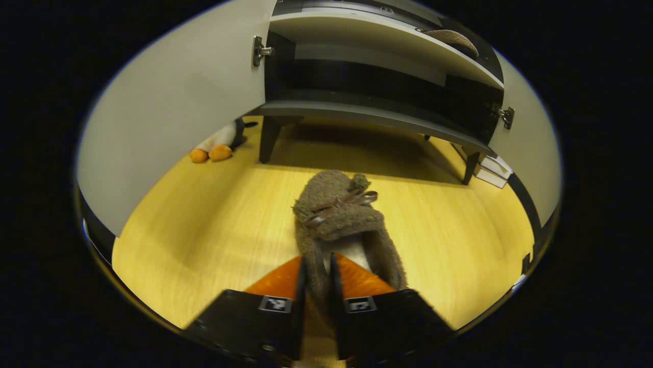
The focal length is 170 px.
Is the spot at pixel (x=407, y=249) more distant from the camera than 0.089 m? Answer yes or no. yes
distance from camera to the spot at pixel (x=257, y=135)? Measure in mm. It's 377 mm away.
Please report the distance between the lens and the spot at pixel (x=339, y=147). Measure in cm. The spot at pixel (x=339, y=147) sits about 34.8 cm away.
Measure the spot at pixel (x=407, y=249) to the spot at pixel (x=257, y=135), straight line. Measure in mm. Just about 421 mm.
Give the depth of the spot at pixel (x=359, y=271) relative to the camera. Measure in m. Depth: 0.109 m.
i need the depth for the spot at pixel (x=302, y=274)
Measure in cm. Approximately 10.9 cm.
